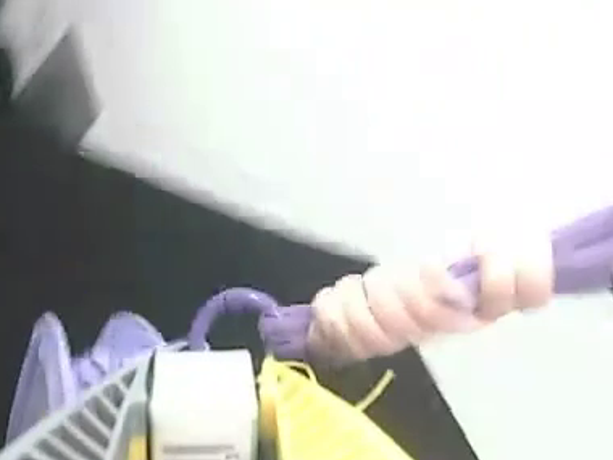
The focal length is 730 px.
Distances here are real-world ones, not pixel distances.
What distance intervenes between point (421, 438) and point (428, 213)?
0.901ft

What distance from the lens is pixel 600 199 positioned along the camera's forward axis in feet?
2.467

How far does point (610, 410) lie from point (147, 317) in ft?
1.445

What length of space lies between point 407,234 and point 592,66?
260 millimetres

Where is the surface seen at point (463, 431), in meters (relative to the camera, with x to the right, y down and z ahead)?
(0.156, 0.202, 0.773)

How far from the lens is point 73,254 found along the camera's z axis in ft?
1.604

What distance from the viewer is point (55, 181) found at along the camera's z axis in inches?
20.82

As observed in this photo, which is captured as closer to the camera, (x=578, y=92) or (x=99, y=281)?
(x=99, y=281)

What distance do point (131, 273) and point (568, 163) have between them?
477mm

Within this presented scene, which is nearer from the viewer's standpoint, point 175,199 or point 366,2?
point 175,199

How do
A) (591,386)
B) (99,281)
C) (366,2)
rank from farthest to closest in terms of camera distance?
(366,2)
(591,386)
(99,281)

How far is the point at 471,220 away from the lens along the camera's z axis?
82.8cm

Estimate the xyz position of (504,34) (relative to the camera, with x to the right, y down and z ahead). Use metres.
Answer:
(0.223, -0.223, 0.860)

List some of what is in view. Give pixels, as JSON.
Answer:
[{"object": "bead cord", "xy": [434, 299]}]

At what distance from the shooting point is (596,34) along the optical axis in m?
0.797

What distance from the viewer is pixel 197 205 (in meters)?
0.677

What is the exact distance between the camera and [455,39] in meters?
0.897

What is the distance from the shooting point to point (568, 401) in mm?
727
